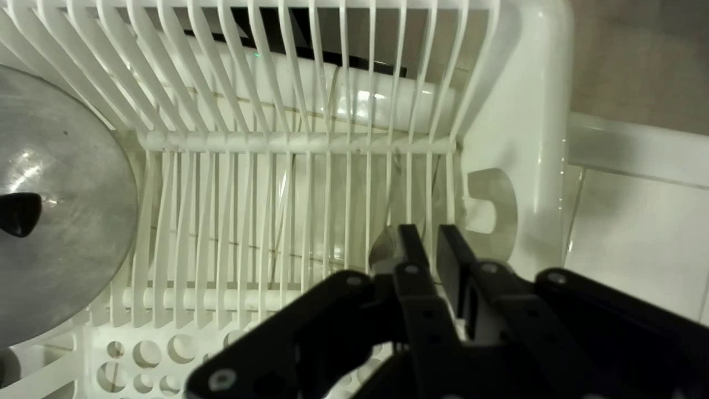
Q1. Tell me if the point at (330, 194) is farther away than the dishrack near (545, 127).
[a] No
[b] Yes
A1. b

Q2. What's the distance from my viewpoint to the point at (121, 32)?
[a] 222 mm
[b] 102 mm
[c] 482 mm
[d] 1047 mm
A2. a

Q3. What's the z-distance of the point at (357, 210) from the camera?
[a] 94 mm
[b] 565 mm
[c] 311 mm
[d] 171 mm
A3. c

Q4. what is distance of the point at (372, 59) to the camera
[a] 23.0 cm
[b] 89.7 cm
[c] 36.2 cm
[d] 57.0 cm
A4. a

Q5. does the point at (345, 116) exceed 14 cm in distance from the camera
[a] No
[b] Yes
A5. b

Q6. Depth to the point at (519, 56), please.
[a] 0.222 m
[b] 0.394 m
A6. a

